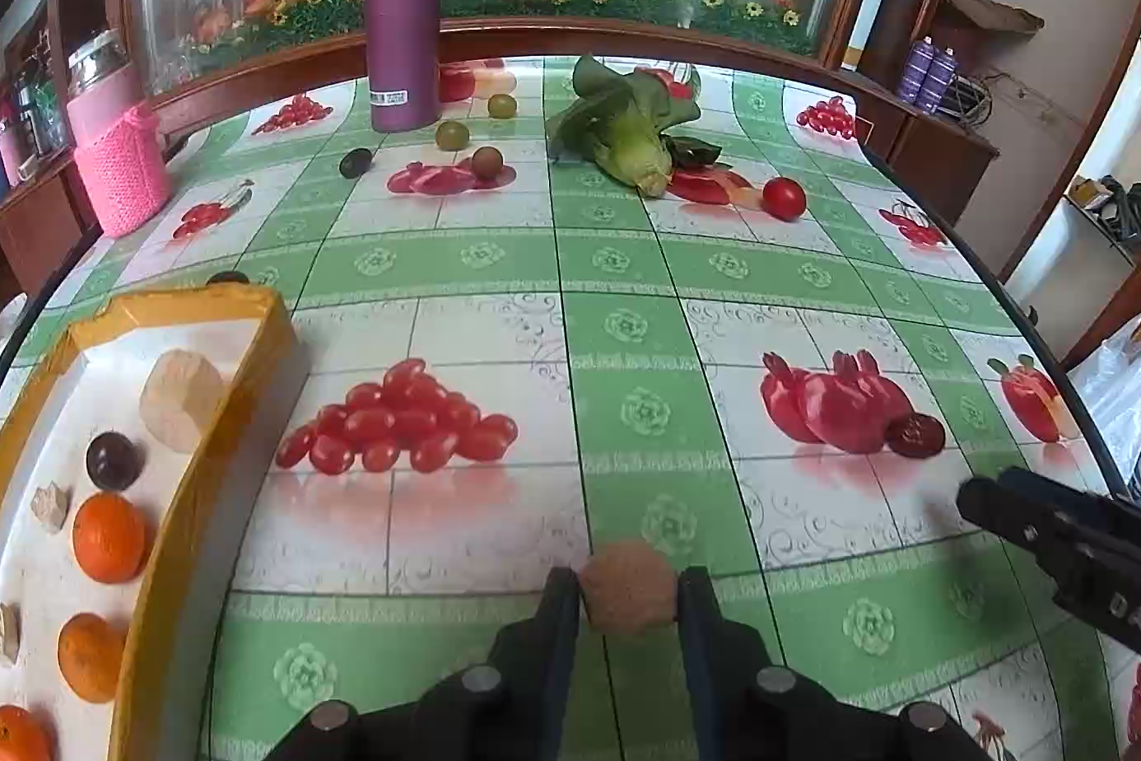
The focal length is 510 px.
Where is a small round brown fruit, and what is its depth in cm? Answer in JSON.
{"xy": [630, 590], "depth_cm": 11.7}
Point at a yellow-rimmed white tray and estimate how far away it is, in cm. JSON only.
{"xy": [197, 478], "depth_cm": 10.9}
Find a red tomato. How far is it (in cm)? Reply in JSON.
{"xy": [784, 198], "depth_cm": 30.1}
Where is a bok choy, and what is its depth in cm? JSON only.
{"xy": [630, 132], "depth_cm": 28.2}
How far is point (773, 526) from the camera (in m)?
0.180
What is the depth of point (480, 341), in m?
0.207
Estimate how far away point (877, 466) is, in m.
0.204
